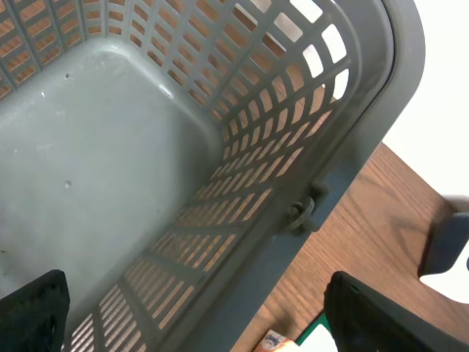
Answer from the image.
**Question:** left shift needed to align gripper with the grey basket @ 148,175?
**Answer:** Yes.

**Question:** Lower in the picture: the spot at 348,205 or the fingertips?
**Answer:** The fingertips.

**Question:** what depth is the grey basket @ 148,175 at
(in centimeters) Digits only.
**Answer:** 38.7

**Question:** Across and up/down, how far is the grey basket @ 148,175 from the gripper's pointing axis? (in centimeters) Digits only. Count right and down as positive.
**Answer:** (-5.8, 9.7)

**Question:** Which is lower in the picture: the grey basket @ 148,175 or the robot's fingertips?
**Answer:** The robot's fingertips.

